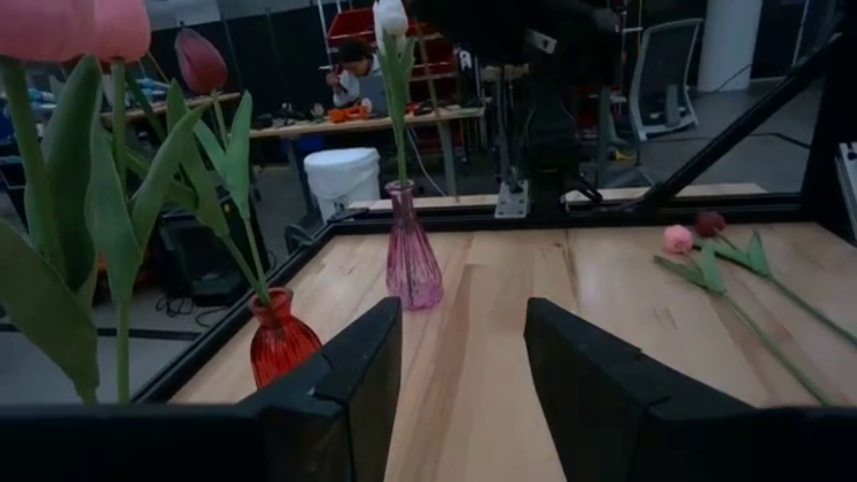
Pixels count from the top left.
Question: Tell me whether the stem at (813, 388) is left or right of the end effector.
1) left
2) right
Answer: 2

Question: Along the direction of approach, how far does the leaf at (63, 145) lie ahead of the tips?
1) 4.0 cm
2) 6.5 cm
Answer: 1

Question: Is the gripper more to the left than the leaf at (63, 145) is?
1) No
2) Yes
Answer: 1

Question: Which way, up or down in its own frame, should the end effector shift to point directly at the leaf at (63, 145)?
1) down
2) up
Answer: 2

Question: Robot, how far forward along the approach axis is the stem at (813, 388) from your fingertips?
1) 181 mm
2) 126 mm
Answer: 1

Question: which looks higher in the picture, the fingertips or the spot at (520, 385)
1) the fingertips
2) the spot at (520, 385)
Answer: 1

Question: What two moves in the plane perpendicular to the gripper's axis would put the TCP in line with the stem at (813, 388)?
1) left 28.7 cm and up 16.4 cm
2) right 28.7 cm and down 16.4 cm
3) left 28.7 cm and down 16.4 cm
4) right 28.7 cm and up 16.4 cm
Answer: 2

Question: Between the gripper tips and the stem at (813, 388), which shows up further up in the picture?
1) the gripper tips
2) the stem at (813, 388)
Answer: 1

